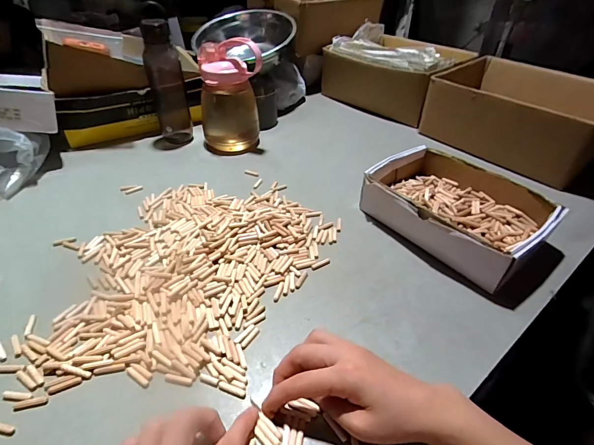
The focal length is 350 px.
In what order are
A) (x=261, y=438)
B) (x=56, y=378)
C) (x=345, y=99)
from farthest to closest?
(x=345, y=99) → (x=56, y=378) → (x=261, y=438)

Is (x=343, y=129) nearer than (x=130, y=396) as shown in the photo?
No

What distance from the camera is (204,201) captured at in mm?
585

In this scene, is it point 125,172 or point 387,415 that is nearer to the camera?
point 387,415

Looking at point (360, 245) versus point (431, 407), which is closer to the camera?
point (431, 407)

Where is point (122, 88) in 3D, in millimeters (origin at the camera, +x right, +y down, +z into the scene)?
(-348, -267, 689)

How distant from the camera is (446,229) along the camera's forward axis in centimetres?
45.0

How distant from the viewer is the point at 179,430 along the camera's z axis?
27.3 cm

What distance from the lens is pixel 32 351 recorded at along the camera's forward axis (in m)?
0.369

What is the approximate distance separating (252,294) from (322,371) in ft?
0.528

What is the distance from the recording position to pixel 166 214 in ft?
1.797

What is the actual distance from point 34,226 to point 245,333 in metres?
0.387

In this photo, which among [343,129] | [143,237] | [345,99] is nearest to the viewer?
[143,237]

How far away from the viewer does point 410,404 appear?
288 millimetres

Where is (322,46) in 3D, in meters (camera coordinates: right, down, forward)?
(0.070, -0.487, 0.954)

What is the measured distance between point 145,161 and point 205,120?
0.145 meters

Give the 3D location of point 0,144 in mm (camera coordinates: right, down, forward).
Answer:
(-489, -129, 569)

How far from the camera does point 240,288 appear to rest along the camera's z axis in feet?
1.443

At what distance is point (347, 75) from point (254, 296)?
0.701 m

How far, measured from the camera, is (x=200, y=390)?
1.129 ft

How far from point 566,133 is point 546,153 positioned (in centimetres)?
6.6

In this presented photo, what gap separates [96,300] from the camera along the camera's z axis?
0.418 m

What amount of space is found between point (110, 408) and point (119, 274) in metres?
0.172
